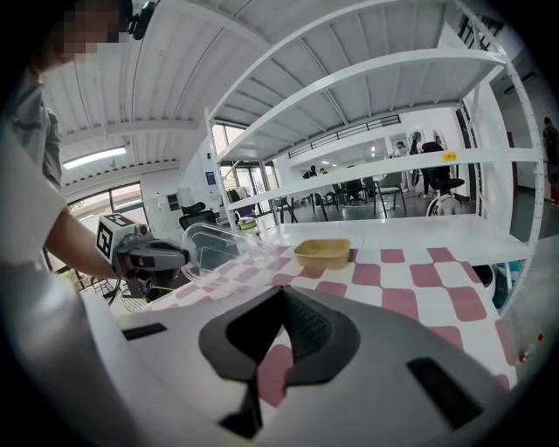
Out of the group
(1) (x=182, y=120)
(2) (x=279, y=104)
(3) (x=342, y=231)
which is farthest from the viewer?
(1) (x=182, y=120)

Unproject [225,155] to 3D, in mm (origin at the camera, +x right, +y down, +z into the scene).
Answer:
(-435, -527, 934)

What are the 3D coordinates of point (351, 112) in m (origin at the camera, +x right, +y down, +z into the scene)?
(0.471, -0.740, 0.668)

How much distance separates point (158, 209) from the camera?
8.544ft

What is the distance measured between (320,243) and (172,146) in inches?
153.45

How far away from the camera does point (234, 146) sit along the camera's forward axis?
2.678ft

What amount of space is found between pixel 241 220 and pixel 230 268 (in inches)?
11.66

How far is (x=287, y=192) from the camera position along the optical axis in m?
0.683

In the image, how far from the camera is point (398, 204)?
2254 millimetres

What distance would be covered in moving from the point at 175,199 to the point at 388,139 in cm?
782.7

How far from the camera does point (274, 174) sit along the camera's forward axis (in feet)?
21.356

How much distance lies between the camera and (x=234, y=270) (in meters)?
0.214

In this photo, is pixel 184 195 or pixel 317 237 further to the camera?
pixel 184 195

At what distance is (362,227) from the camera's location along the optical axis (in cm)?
86.5

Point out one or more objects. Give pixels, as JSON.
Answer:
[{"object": "clear tray", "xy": [217, 249]}]

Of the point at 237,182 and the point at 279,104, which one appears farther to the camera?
the point at 237,182

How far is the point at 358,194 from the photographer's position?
4047 mm

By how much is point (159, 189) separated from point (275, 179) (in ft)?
16.363
